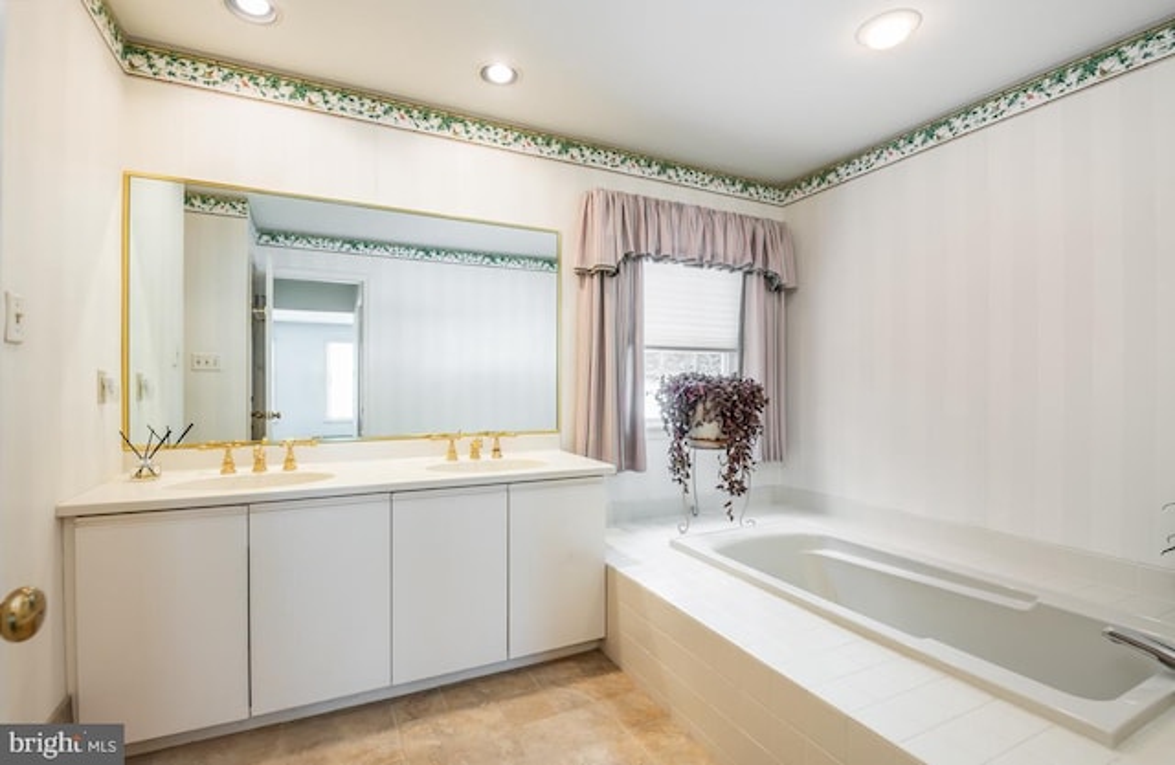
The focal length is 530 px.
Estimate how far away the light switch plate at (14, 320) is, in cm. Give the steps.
Edges: (14, 293), (14, 344)
Real span ≈ 11.8 cm
Span in the image = 344 − 293 = 51 px
Depth = focal length × real span ÷ span in the image = 530 × 11.8 ÷ 51 = 122.6 cm
